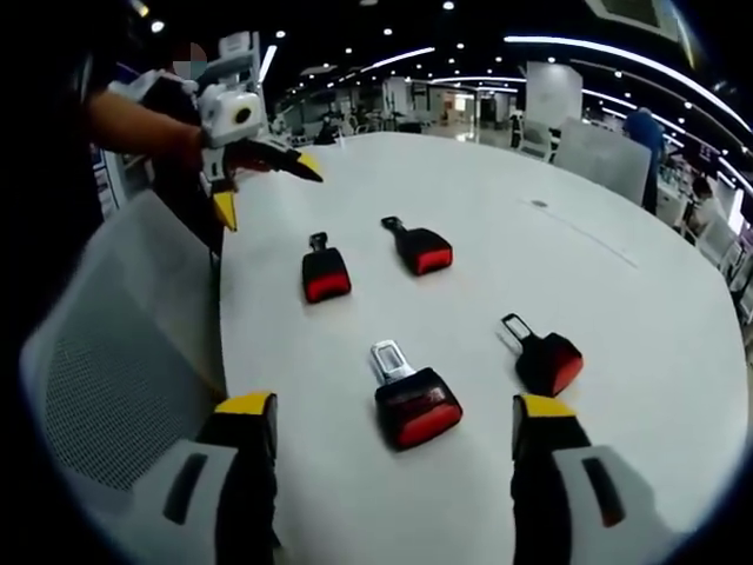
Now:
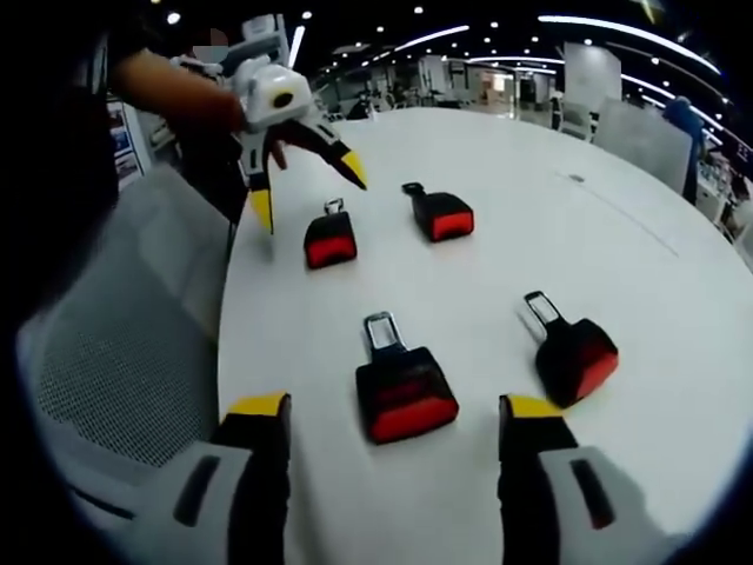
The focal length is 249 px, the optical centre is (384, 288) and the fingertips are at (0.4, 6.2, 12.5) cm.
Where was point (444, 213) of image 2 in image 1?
[426, 250]
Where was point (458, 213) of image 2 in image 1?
[439, 250]
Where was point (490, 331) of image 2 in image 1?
[474, 349]
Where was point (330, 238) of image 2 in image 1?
[325, 275]
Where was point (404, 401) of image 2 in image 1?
[418, 413]
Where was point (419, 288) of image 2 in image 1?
[410, 317]
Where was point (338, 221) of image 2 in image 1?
[330, 258]
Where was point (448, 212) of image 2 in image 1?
[430, 249]
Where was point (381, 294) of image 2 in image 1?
[377, 323]
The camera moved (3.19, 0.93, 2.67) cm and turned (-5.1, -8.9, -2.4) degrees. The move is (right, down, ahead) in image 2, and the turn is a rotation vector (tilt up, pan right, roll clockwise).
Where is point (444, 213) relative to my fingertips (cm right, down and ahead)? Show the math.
In image 1: (426, 250)
Lens distortion: too large to triangulate
Estimated depth ≈ 22.8 cm
Right of the camera ≈ 5.7 cm
Down from the camera ≈ -7.2 cm
Offset = (right, down, depth) - fingertips = (5.7, -7.2, 22.8) - (0.4, 6.2, 12.5) = (5.3, -13.4, 10.3) cm
Is that point where the fingertips would close? no
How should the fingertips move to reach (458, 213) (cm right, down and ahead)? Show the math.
In image 1: (439, 250)
Lens distortion: too large to triangulate
Estimated depth ≈ 22.6 cm
Right of the camera ≈ 7.1 cm
Down from the camera ≈ -7.2 cm
Offset = (right, down, depth) - fingertips = (7.1, -7.2, 22.6) - (0.4, 6.2, 12.5) = (6.7, -13.4, 10.1) cm
Is that point where the fingertips would close? no
